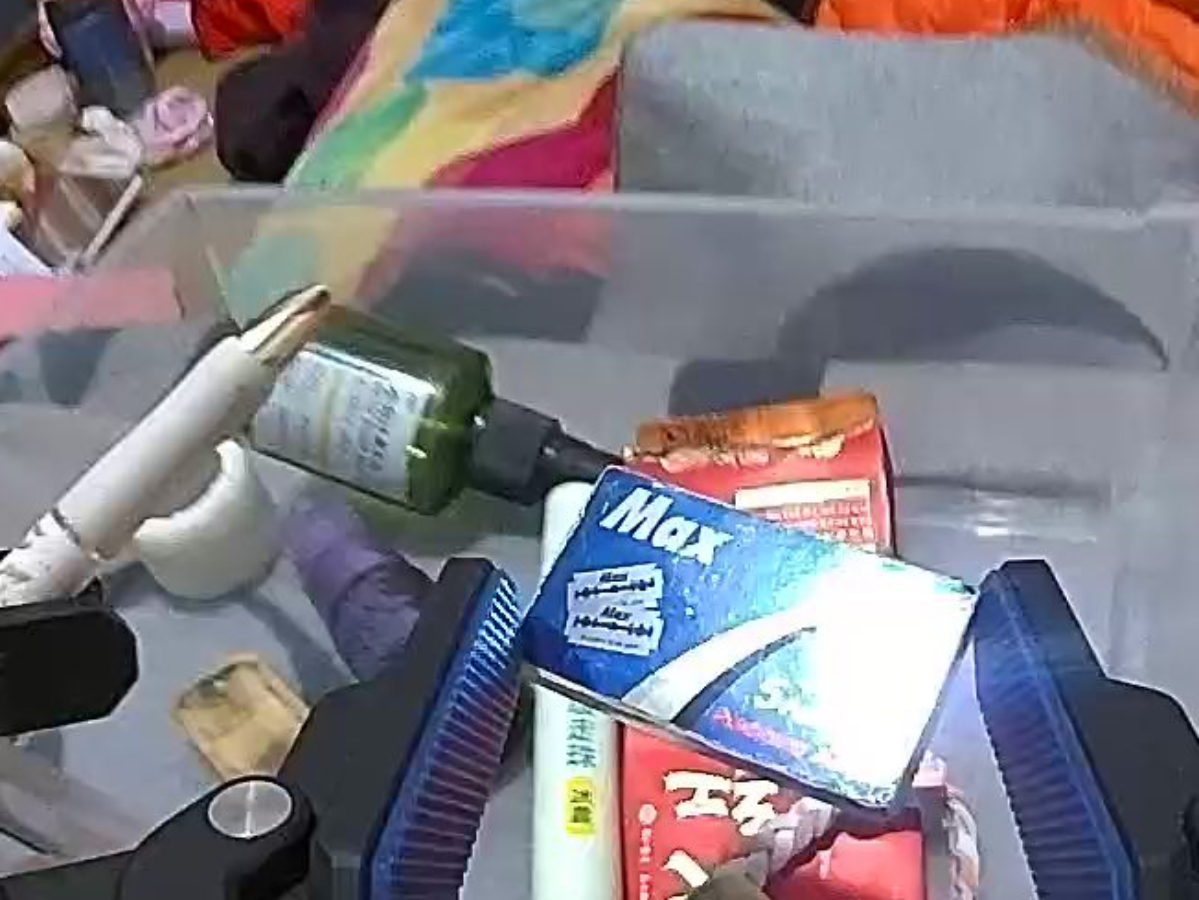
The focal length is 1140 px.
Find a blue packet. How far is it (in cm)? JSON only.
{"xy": [793, 654], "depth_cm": 11.8}
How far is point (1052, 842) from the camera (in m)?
0.086
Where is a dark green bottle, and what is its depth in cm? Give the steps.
Location: (394, 413)
Endpoints: (405, 506), (465, 346)
Apparent span = sqrt((465 - 405)**2 + (506 - 346)**2) = 171 px
Real span ~ 3.9 cm
Distance = focal length * real span / apparent span = 1140 * 3.9 / 171 = 26.0 cm
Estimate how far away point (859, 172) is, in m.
0.355
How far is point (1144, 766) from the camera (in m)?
0.082
